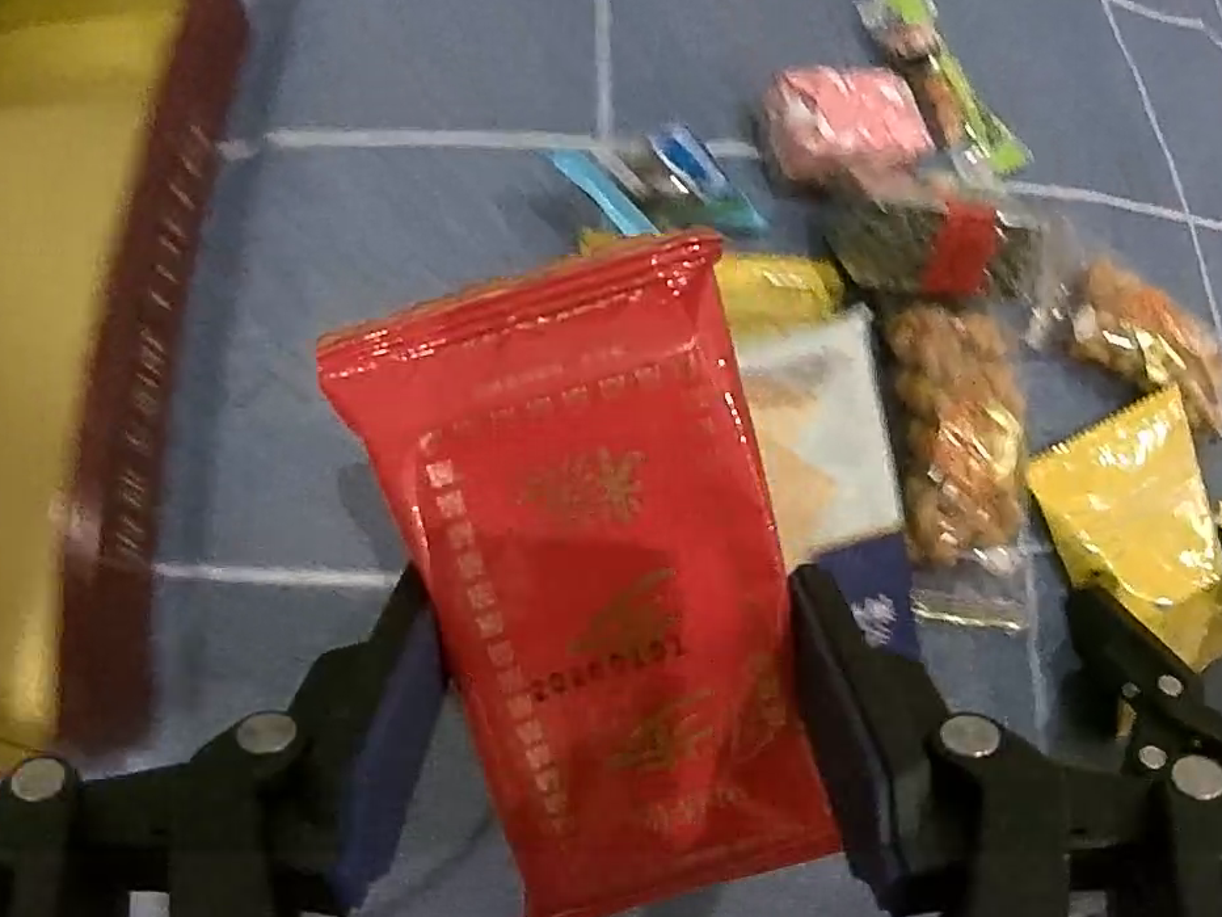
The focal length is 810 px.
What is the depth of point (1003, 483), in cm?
20.1
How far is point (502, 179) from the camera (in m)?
0.23
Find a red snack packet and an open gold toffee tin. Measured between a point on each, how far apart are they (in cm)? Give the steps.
Red snack packet: at (593, 547), depth ≈ 10.4 cm
Open gold toffee tin: at (147, 298), depth ≈ 17.1 cm
Offset across the image ≈ 11.8 cm
Depth offset = 17.1 − 10.4 = 6.7 cm
Straight-line distance = √(offset across the image² + depth offset²) = √(11.8² + 6.7²) = 13.6 cm
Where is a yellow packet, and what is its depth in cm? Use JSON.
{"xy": [1130, 521], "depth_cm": 20.6}
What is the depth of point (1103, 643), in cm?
19.0
